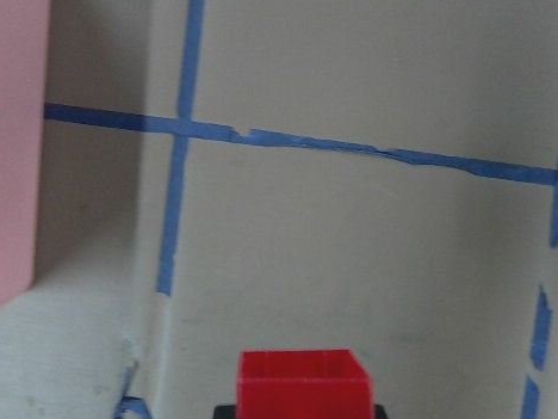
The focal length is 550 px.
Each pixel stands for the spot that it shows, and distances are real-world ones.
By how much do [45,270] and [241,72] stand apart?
0.573 ft

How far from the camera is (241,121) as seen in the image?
345 mm

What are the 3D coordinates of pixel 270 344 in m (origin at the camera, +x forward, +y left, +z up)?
(0.348, 0.006, -0.086)

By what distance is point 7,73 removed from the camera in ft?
0.927

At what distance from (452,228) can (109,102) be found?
0.226 m

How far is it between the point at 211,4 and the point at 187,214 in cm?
12.9

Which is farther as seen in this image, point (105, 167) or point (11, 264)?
point (105, 167)

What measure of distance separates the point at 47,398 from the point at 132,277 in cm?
9.7

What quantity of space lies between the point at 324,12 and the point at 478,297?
0.200 metres

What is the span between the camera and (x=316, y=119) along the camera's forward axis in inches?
13.61

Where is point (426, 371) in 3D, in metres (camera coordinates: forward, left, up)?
(0.350, -0.093, -0.103)

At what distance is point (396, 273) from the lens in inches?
13.72

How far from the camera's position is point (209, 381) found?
1.143 feet

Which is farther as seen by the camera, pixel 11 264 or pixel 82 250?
pixel 82 250

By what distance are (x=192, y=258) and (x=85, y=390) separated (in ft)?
0.364

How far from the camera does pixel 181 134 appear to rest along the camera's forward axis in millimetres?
344

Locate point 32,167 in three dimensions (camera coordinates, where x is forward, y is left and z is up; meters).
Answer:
(0.330, 0.148, 0.025)

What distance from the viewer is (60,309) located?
346 millimetres

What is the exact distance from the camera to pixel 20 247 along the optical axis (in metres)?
0.318

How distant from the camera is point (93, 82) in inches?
13.48
